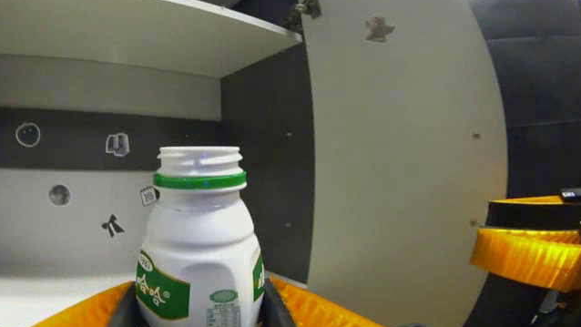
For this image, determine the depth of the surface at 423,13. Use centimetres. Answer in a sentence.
The z-distance from the camera to the surface at 423,13 is 28.0 cm.

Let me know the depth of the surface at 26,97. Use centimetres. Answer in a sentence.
Seen from the camera, the surface at 26,97 lies at a depth of 32.7 cm.

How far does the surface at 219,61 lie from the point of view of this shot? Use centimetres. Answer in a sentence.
The camera sees the surface at 219,61 at a depth of 51.0 cm.

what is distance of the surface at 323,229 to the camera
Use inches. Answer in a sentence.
The range from the camera to the surface at 323,229 is 16.0 in.

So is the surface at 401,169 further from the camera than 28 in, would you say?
no

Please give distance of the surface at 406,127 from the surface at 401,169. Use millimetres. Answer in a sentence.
As the crow flies, the surface at 406,127 to the surface at 401,169 is 54 mm.

